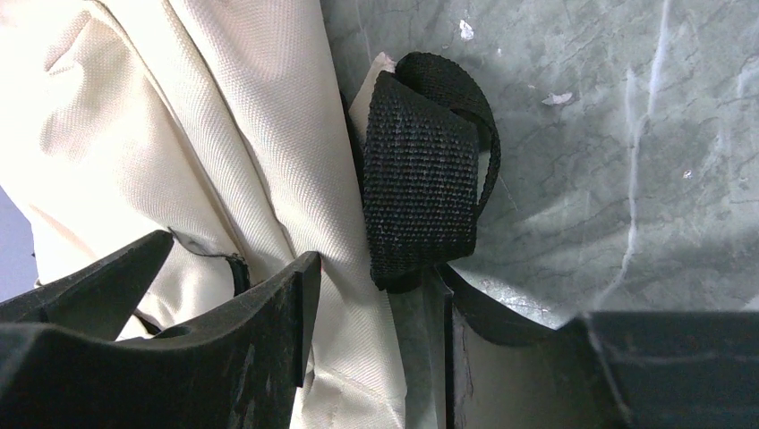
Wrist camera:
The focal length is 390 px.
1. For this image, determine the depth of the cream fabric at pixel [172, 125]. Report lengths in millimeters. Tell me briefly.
From the viewpoint of this photo, the cream fabric at pixel [172, 125] is 149 mm away.
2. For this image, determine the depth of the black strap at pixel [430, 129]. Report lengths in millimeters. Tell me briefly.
From the viewpoint of this photo, the black strap at pixel [430, 129] is 108 mm away.
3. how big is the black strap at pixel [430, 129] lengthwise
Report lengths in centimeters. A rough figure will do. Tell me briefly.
The actual length of the black strap at pixel [430, 129] is close to 6 cm.
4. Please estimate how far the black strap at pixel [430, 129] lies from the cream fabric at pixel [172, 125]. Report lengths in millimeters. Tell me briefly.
Straight-line distance, the black strap at pixel [430, 129] to the cream fabric at pixel [172, 125]: 104 mm.
